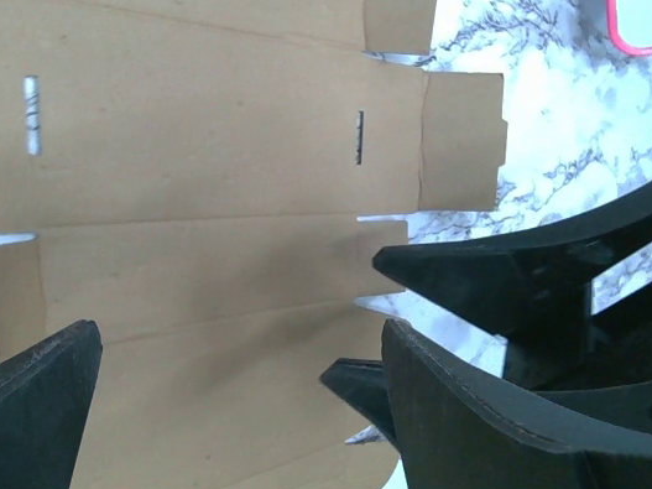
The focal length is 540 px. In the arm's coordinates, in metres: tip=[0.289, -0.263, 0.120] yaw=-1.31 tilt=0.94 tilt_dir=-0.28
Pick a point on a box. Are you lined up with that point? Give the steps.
Box: at (222, 133)
Spot straight below the gripper: (107, 285)
Gap right in the picture ≈ 0.057 m
Gap up in the picture ≈ 0.070 m
Picture right, in the arm's axes = (cos(yaw), sin(yaw)) = (cos(-1.31), sin(-1.31)) = (0.258, -0.966)
Picture up, in the arm's axes = (-sin(yaw), cos(yaw)) = (0.966, 0.258)
Move = gap right × picture right + gap up × picture up = 0.057 × (0.258, -0.966) + 0.070 × (0.966, 0.258) = (0.082, -0.037) m
Target = tip + move = (0.289, -0.263) + (0.082, -0.037) = (0.371, -0.300) m
Length of the move = √(0.082² + (-0.037)²) = 0.090 m
Lined up (within 0.02 m)? 0.090 ≥ 0.02, so no
